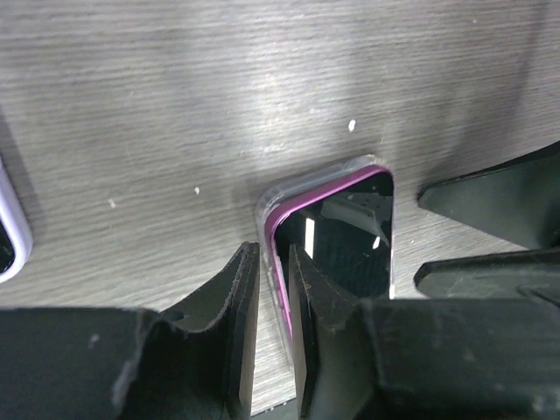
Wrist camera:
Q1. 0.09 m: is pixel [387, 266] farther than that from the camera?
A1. yes

